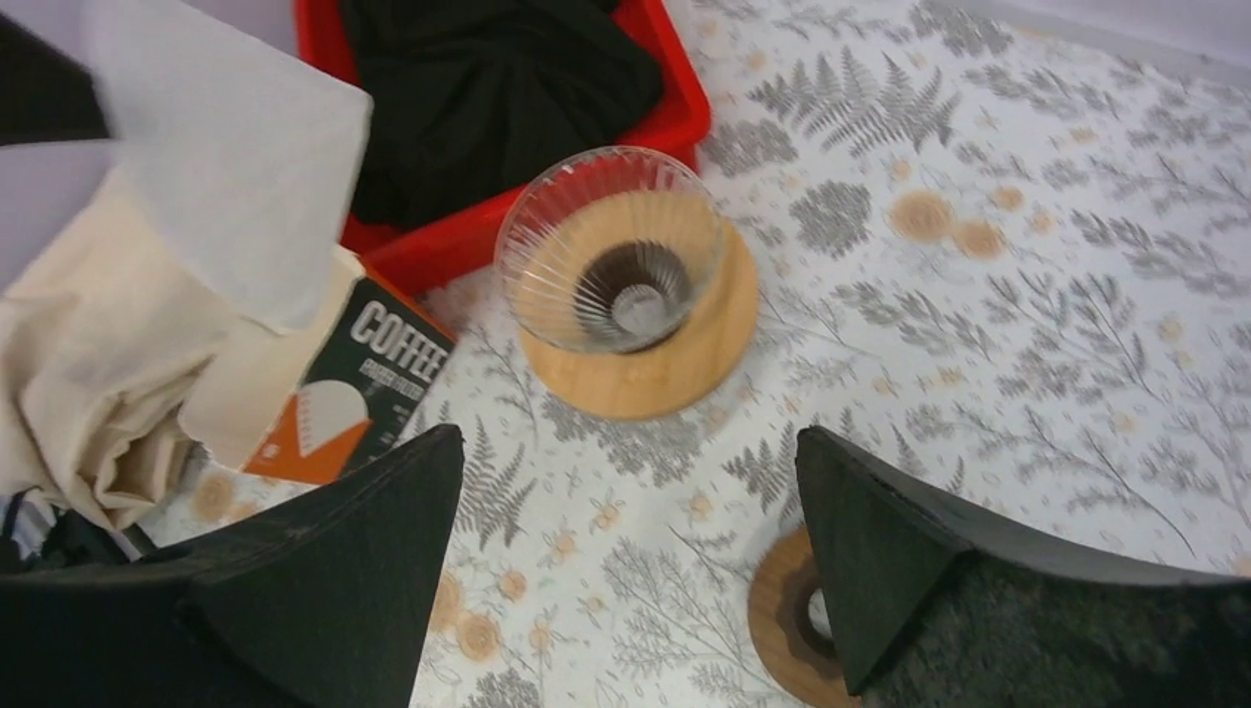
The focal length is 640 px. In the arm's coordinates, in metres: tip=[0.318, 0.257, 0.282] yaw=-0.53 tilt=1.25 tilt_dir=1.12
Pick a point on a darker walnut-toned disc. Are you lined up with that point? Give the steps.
Darker walnut-toned disc: pixel (792, 648)
Spot straight below the gripper: (734, 545)
Gap right in the image ~ 0.031 m
Gap up in the image ~ -0.058 m
Image right, in the arm's axes = (cos(yaw), sin(yaw)) = (cos(-0.53), sin(-0.53)) = (0.863, -0.506)
Image up, in the arm's axes = (-sin(yaw), cos(yaw)) = (0.506, 0.863)
Move = gap right * image right + gap up * image up = 0.031 * (0.863, -0.506) + (-0.058) * (0.506, 0.863) = (-0.003, -0.066) m
Target = tip + move = (0.318, 0.257) + (-0.003, -0.066) = (0.315, 0.191) m
Length of the move = sqrt((-0.003)**2 + (-0.066)**2) = 0.066 m
Lined up (within 0.02 m)? 0.066 >= 0.02, so no
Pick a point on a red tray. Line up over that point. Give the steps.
Red tray: pixel (424, 257)
Spot straight below the gripper: (734, 545)
Gap right in the image ~ -0.202 m
Gap up in the image ~ 0.197 m
Image right, in the arm's axes = (cos(yaw), sin(yaw)) = (cos(-0.53), sin(-0.53)) = (0.863, -0.506)
Image up, in the arm's axes = (-sin(yaw), cos(yaw)) = (0.506, 0.863)
Move = gap right * image right + gap up * image up = -0.202 * (0.863, -0.506) + 0.197 * (0.506, 0.863) = (-0.075, 0.272) m
Target = tip + move = (0.318, 0.257) + (-0.075, 0.272) = (0.243, 0.529) m
Length of the move = sqrt((-0.075)**2 + 0.272**2) = 0.282 m
Lined up before the move (within 0.02 m)? 0.282 >= 0.02, so no
